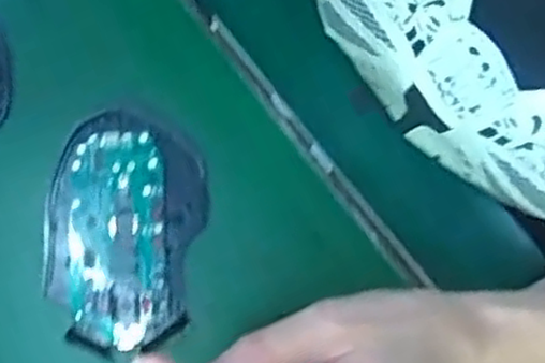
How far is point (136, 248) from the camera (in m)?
0.356
